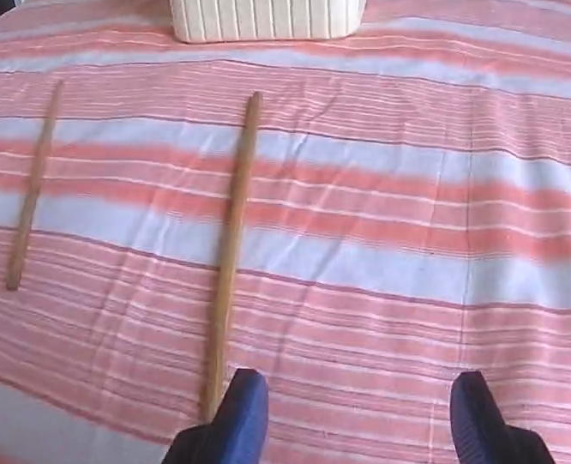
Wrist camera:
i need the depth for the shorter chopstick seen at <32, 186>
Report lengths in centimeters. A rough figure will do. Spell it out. twenty-nine centimetres
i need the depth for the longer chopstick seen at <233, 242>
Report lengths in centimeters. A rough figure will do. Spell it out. twenty-three centimetres
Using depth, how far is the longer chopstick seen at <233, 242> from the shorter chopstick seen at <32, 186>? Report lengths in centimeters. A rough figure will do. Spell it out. fifteen centimetres
